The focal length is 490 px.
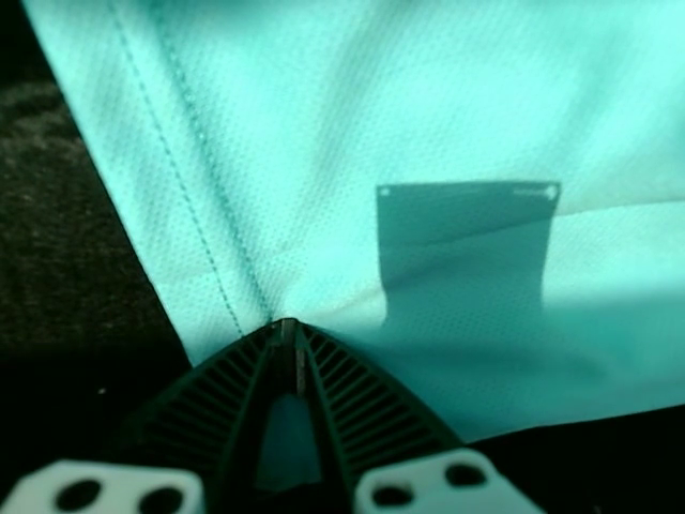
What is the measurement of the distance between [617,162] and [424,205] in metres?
0.048

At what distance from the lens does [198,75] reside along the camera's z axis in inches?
4.16

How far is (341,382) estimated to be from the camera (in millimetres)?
102

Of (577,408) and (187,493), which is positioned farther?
(577,408)

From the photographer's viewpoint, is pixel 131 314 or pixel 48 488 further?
pixel 131 314

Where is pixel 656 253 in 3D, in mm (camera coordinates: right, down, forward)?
(86, 1, 129)

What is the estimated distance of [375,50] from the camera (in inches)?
4.21

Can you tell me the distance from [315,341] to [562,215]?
0.071 meters

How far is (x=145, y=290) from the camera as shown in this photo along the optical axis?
121 mm

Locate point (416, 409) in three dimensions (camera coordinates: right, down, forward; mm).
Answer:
(17, 31, 93)

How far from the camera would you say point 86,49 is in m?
0.099

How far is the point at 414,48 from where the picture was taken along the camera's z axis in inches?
4.25

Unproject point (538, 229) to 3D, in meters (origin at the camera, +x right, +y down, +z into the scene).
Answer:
(0.054, -0.005, 0.126)

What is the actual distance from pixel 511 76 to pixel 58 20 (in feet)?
0.318

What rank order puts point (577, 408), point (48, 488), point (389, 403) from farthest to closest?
point (577, 408) → point (389, 403) → point (48, 488)

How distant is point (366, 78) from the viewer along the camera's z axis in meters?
0.109

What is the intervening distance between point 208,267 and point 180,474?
5.3cm

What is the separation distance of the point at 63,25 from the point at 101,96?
15 millimetres

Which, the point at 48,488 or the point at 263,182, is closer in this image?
the point at 48,488

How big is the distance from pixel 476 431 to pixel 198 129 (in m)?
0.112

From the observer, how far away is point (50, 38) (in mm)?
98

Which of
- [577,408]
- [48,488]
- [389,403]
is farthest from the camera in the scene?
[577,408]

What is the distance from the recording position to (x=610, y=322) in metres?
0.134
